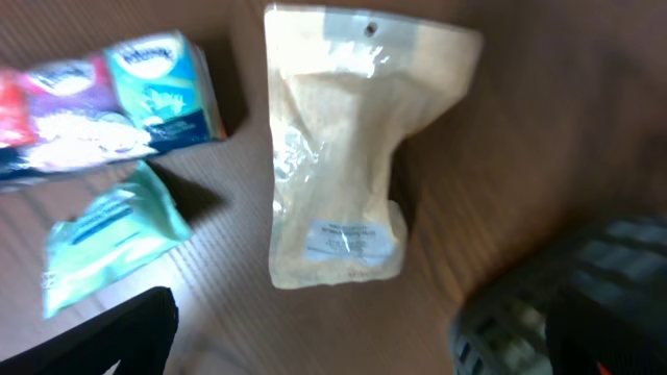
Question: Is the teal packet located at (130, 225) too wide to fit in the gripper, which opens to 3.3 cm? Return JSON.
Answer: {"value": true}

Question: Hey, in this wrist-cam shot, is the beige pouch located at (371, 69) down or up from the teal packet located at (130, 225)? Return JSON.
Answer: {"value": "up"}

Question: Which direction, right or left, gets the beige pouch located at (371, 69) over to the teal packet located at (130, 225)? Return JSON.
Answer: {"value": "left"}

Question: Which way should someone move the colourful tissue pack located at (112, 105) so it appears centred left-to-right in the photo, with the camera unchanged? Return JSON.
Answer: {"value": "right"}

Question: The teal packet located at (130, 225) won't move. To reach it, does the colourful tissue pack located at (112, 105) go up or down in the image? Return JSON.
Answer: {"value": "down"}

